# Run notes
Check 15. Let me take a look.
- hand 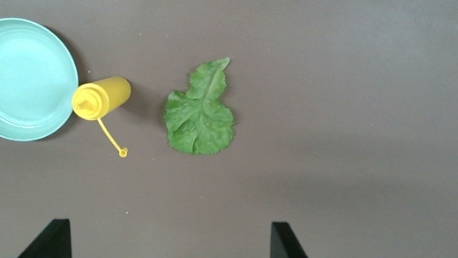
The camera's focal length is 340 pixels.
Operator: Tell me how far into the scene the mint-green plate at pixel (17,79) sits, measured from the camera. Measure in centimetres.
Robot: It's roughly 56 centimetres from the lens.
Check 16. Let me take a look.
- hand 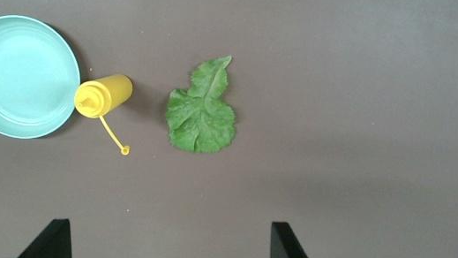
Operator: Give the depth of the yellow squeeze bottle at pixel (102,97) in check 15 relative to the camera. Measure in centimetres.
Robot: I'd say 42 centimetres.
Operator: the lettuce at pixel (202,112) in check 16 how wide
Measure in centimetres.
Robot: It measures about 10 centimetres.
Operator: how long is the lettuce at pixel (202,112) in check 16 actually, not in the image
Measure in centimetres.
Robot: About 14 centimetres.
